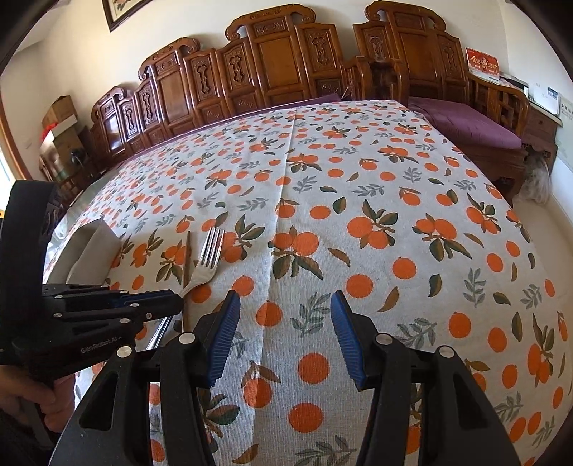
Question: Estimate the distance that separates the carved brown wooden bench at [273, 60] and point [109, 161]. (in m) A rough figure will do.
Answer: Roughly 1.60 m in a straight line.

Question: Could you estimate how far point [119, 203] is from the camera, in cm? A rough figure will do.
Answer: 41 cm.

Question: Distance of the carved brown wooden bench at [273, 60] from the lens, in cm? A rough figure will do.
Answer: The camera is 91 cm from the carved brown wooden bench at [273, 60].

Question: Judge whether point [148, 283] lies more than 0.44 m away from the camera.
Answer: No

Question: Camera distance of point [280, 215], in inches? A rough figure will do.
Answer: Close to 9 in.

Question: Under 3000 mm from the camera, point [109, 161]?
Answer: Yes

